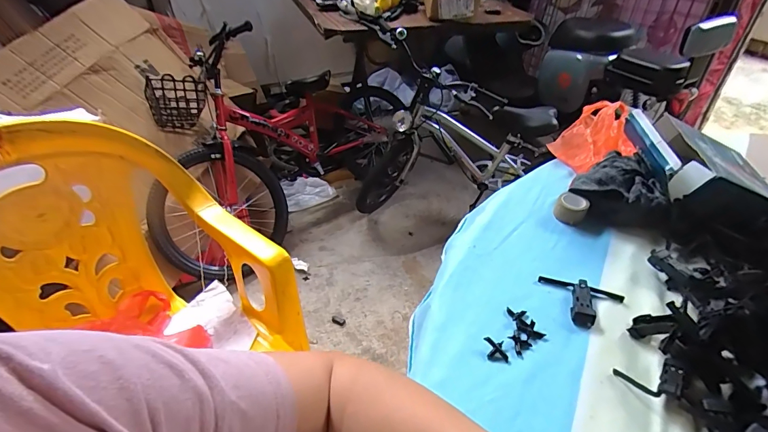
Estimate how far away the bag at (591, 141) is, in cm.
61.4
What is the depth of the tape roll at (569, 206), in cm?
49.9
